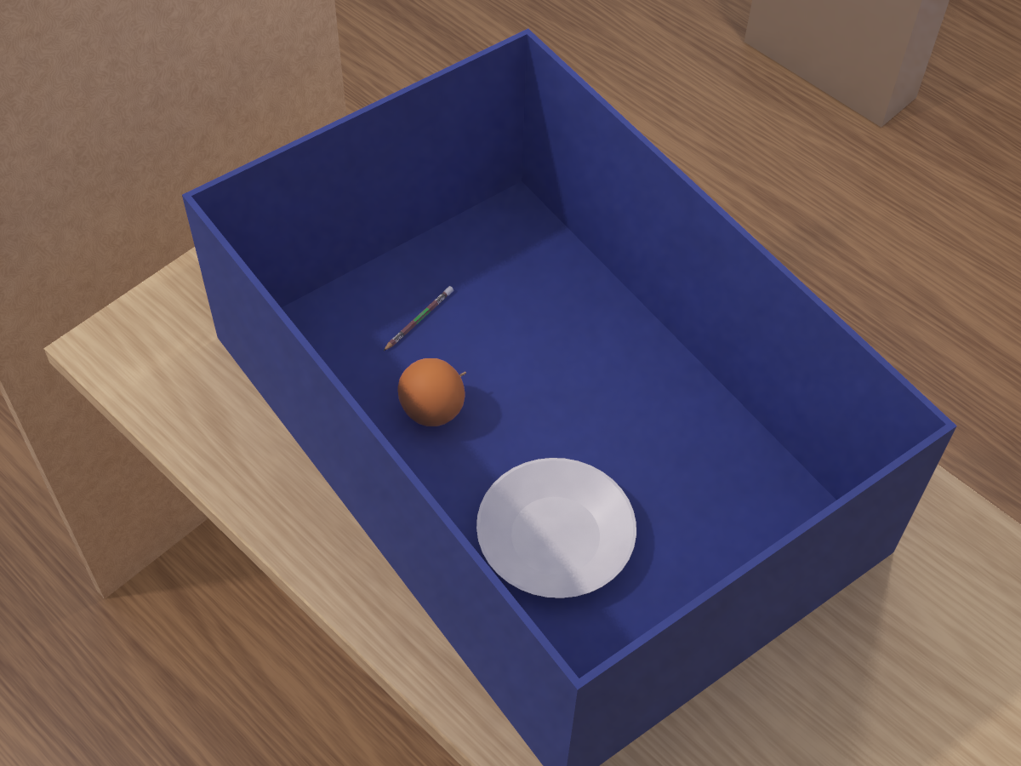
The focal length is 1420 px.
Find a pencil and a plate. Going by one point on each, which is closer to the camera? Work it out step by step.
Pencil: pixel (419, 317), depth ≈ 150.4 cm
Plate: pixel (556, 528), depth ≈ 136.3 cm
Depths: 136.3 < 150.4
Closer to the camera: plate
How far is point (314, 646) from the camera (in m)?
2.17
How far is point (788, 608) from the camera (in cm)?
126.2
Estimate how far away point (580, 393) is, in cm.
145.9
